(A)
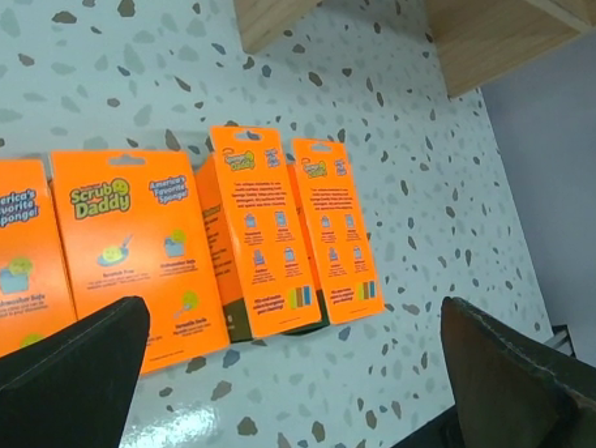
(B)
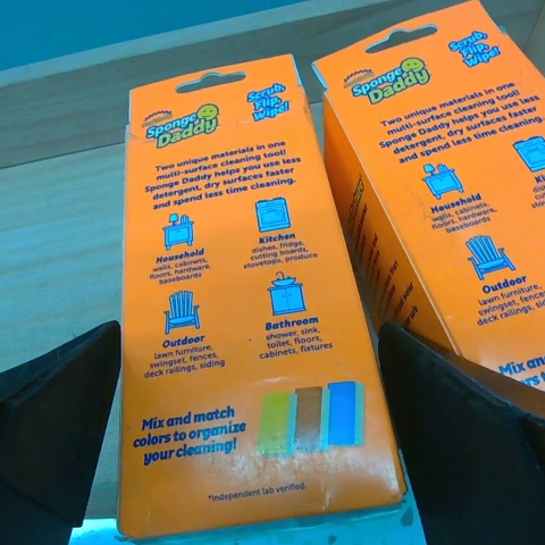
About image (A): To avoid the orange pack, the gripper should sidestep right.
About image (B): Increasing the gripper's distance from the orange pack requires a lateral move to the left.
